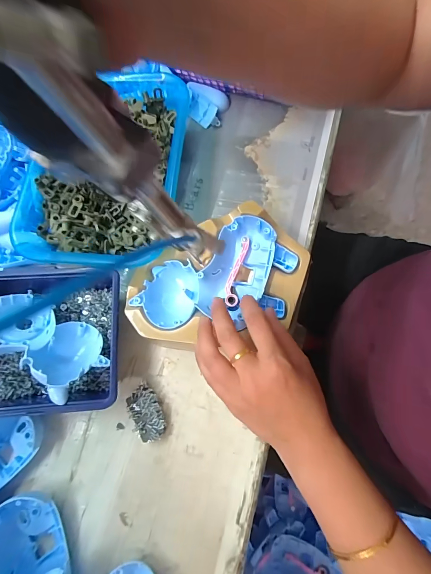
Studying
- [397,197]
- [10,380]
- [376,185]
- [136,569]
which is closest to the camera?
[136,569]

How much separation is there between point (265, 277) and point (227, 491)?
8.76 inches

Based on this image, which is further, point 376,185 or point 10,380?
point 376,185

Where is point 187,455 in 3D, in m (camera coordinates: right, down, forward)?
(-0.028, 0.178, 0.325)

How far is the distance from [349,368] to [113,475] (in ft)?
0.973

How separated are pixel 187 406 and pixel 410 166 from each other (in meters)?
1.063

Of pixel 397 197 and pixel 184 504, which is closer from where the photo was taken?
pixel 184 504

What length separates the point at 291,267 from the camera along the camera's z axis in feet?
1.087

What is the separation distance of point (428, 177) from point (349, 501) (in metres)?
1.099

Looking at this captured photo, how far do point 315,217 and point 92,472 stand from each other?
38.9 centimetres

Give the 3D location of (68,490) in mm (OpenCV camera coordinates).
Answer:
(-157, 217, 333)

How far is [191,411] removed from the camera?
1.105 feet

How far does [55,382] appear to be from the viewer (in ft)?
0.976

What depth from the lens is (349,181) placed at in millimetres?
1035

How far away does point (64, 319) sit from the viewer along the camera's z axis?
0.358 metres

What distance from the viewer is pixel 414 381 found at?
237mm

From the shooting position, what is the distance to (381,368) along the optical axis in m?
0.307

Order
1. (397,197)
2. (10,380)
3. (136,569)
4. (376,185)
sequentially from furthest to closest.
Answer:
(376,185)
(397,197)
(10,380)
(136,569)

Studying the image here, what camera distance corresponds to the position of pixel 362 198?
1.062 m

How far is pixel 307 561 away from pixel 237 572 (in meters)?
0.378

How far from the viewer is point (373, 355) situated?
12.88 inches

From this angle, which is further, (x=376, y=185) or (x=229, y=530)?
(x=376, y=185)

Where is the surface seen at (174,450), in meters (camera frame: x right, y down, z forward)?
(-0.042, 0.174, 0.327)
